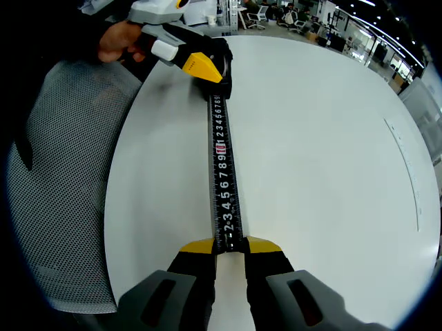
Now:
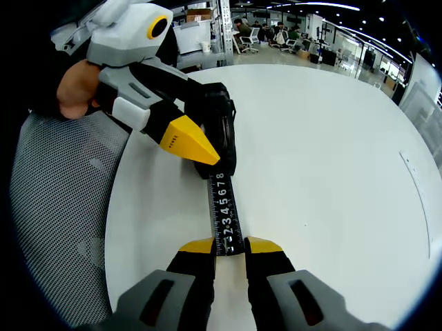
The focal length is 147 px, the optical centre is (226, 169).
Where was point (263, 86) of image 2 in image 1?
[259, 51]
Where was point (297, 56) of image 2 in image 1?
[305, 37]
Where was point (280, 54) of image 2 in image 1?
[288, 33]
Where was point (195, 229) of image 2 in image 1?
[194, 133]
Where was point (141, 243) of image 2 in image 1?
[148, 149]
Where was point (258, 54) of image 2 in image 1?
[265, 31]
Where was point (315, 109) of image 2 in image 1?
[302, 71]
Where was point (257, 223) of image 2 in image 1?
[243, 129]
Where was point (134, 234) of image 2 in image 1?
[143, 144]
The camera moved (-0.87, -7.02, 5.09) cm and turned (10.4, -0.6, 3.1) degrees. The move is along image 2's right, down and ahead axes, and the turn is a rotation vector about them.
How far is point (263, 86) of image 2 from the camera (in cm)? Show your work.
In image 1: (259, 51)
Lens distortion: too large to triangulate
Depth ~ 28.8 cm
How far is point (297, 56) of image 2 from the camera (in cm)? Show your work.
In image 1: (305, 37)
Lens distortion: too large to triangulate
Depth ~ 274.0 cm
